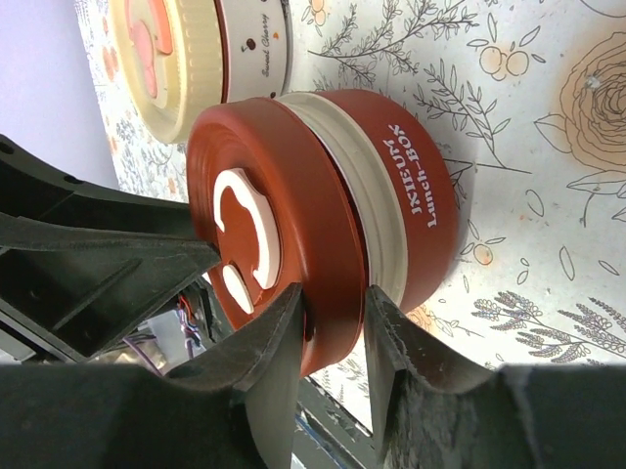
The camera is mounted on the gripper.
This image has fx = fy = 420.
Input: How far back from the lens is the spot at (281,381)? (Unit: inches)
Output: 3.5 inches
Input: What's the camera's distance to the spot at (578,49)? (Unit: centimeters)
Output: 12.6 centimeters
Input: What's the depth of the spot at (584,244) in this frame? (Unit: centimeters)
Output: 14.1 centimeters
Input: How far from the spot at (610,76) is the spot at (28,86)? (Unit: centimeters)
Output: 77.3 centimeters
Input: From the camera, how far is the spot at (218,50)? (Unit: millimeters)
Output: 217 millimeters
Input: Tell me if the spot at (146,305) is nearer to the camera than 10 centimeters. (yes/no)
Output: No
